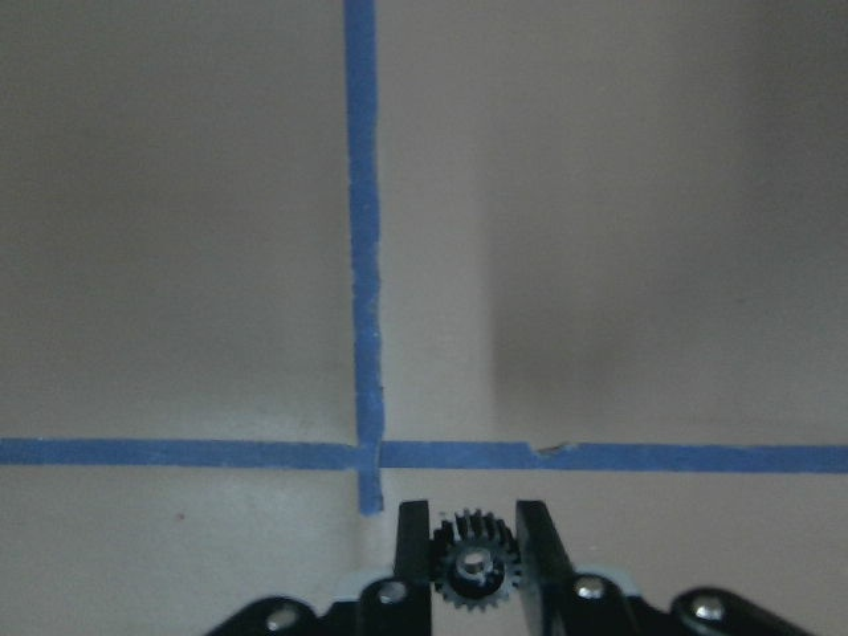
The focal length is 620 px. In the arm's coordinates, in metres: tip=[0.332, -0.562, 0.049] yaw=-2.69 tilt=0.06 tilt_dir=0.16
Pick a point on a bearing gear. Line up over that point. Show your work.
Bearing gear: pixel (475, 549)
Spot straight below the gripper: (470, 469)
Offset right in the picture ~ 0.001 m
Offset up in the picture ~ 0.009 m, after correcting for the viewing angle (in raw pixels, the point is below the landing spot)
Picture right, in the arm's axes = (cos(yaw), sin(yaw)) = (cos(-2.69), sin(-2.69)) = (-0.900, -0.436)
Picture up, in the arm's axes = (-sin(yaw), cos(yaw)) = (0.436, -0.900)
Move = offset right * picture right + offset up * picture up = 0.001 * (-0.900, -0.436) + 0.009 * (0.436, -0.900) = (0.003, -0.009) m
Target = tip + move = (0.332, -0.562) + (0.003, -0.009) = (0.335, -0.571) m
Length of the move = sqrt(0.003**2 + (-0.009)**2) = 0.009 m
Lined up already (within 0.02 m)? 0.009 < 0.02, so yes
